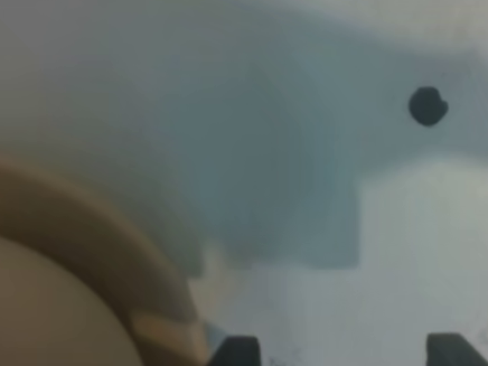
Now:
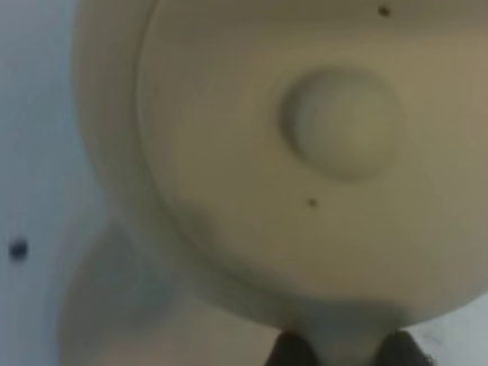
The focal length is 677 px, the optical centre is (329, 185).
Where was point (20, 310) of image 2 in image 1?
out of view
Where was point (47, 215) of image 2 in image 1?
out of view
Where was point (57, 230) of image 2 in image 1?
out of view
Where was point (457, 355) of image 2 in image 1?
out of view
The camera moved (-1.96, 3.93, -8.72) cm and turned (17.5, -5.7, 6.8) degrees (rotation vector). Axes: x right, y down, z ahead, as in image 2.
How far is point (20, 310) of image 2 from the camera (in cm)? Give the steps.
Same point in image 1: out of view, so can't triangulate
Depth ≈ 24.0 cm
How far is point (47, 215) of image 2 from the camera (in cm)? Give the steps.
Same point in image 1: out of view, so can't triangulate
Depth ≈ 23.7 cm
